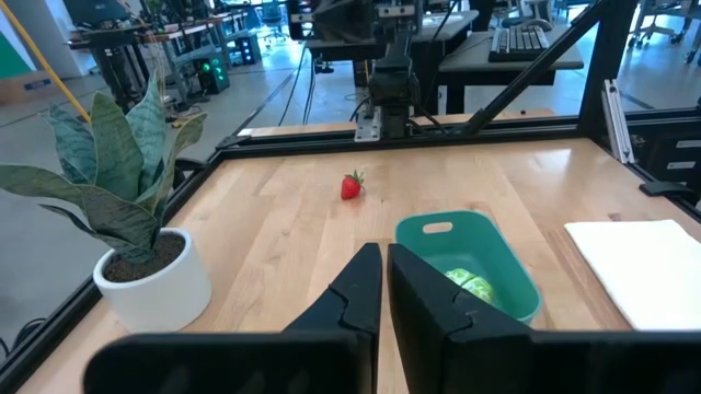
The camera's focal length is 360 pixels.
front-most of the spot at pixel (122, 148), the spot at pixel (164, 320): the spot at pixel (122, 148)
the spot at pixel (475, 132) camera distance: 68 cm
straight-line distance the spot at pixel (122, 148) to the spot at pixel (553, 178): 57 cm
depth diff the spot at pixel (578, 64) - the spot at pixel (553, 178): 31 cm
